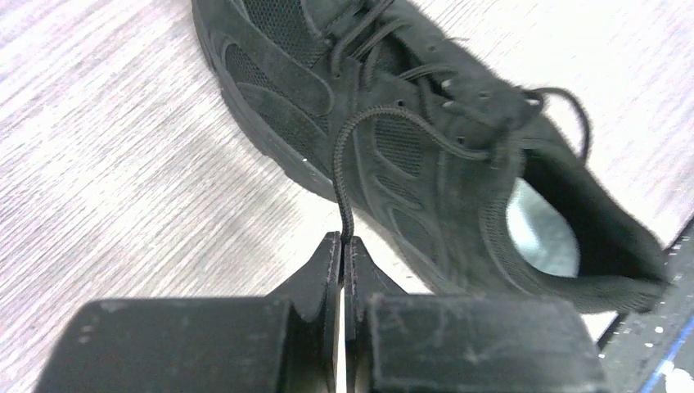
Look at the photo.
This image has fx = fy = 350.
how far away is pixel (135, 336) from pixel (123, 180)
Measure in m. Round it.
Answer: 0.19 metres
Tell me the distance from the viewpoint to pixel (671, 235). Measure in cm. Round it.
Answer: 31 centimetres
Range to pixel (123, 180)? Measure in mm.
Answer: 193 millimetres
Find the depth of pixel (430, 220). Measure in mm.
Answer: 163 millimetres
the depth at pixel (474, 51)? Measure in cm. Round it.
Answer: 25 centimetres
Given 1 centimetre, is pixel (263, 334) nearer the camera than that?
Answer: nope
